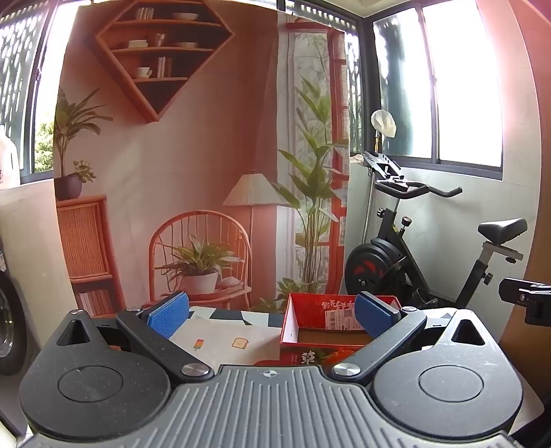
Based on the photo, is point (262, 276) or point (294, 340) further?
point (262, 276)

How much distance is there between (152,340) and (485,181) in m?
1.46

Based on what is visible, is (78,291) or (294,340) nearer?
(294,340)

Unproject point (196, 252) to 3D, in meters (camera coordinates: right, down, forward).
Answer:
(-0.278, 0.074, 0.943)

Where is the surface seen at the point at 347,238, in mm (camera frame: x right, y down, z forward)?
(513, 37, 1663)

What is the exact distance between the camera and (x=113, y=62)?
0.63m

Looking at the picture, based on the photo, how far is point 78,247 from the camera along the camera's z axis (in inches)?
28.66

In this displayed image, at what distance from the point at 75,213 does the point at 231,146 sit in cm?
62.2

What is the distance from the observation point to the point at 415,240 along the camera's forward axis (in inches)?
55.66

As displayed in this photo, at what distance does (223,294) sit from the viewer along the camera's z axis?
1032mm

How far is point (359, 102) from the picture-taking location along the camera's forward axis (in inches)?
68.92

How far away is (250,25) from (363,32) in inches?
53.46

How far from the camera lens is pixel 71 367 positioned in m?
0.05

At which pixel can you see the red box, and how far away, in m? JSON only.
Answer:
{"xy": [323, 324], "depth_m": 0.701}

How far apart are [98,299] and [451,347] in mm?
1044

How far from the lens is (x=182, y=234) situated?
35.56 inches

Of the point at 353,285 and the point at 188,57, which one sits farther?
the point at 353,285

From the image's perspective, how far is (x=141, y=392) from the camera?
0.05 m
